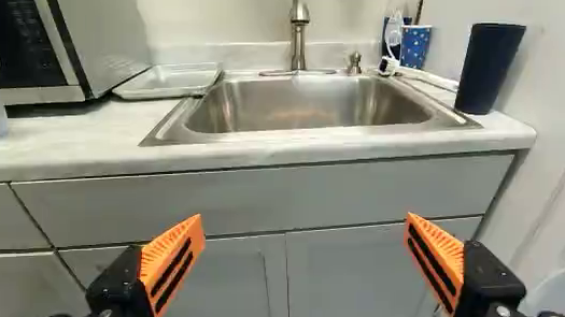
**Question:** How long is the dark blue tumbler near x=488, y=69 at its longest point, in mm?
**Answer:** I'd put the dark blue tumbler near x=488, y=69 at 169 millimetres.

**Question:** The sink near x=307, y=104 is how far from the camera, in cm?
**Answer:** Looks like 87.2 centimetres.

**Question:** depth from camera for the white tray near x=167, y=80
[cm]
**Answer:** I'd say 77.9 centimetres.

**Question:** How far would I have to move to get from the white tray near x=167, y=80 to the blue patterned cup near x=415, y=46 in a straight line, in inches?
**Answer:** Roughly 30.4 inches in a straight line.

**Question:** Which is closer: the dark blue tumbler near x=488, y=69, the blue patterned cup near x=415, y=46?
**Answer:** It looks like the dark blue tumbler is nearer.

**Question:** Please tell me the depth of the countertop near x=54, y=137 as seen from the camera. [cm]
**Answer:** It's 46.7 centimetres away.

